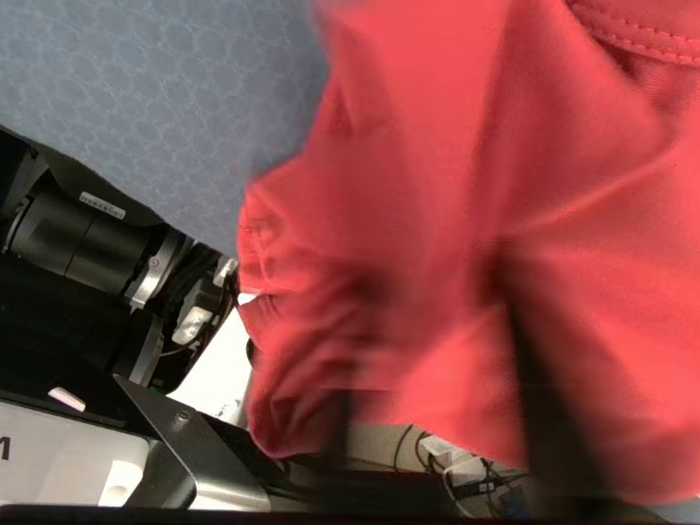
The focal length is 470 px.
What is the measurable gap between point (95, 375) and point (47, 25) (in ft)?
0.851

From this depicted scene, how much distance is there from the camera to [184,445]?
317 mm

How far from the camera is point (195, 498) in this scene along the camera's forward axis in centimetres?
29.9

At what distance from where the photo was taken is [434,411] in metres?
0.144

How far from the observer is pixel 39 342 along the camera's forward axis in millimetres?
330

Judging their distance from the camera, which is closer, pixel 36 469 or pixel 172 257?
pixel 36 469

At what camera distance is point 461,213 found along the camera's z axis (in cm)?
10.8

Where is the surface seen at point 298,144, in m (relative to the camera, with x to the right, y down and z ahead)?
(-0.012, -0.029, 0.118)

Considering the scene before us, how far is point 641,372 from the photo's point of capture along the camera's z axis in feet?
0.408

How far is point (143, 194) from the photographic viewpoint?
167 mm

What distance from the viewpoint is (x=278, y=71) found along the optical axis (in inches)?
4.52

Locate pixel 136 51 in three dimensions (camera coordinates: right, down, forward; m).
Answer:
(-0.053, -0.053, 0.121)

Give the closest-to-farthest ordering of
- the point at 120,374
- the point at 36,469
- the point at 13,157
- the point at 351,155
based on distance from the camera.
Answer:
the point at 351,155, the point at 36,469, the point at 120,374, the point at 13,157

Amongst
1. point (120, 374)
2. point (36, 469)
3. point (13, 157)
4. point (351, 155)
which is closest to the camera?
point (351, 155)

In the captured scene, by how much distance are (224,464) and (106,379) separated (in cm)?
9.7

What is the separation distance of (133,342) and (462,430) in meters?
0.317

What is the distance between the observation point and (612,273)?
0.110m

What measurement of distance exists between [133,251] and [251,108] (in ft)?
1.676

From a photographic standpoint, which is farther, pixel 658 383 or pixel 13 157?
pixel 13 157

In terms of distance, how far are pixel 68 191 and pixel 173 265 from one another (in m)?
0.157

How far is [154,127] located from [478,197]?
95 millimetres

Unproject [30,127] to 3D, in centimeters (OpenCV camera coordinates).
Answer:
(-9.8, -4.2, 15.2)

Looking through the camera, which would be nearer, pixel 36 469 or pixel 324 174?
pixel 324 174
